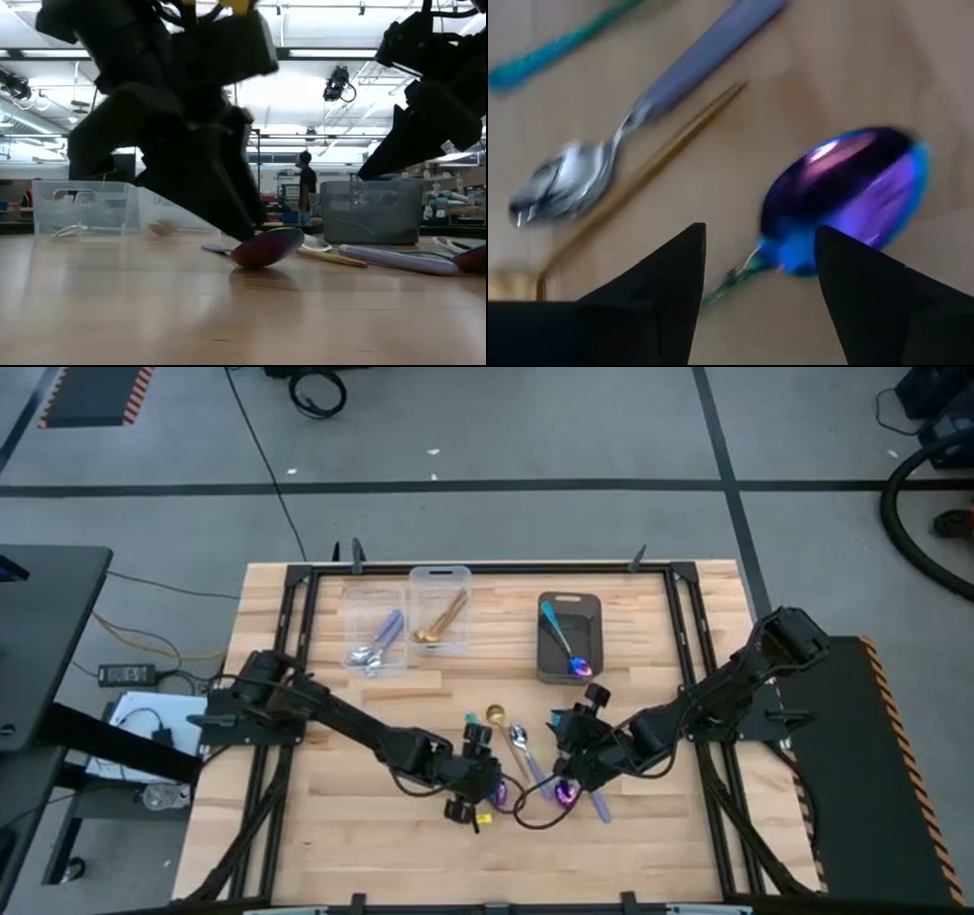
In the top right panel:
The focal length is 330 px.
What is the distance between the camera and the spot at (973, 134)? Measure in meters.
0.116 m
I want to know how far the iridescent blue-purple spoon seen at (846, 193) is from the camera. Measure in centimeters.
9.8 cm
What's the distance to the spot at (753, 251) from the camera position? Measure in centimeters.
12.9 cm
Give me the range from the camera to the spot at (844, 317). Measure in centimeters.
8.4 cm
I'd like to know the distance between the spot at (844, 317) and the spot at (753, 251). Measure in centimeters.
5.0 cm
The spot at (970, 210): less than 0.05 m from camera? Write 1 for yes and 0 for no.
0
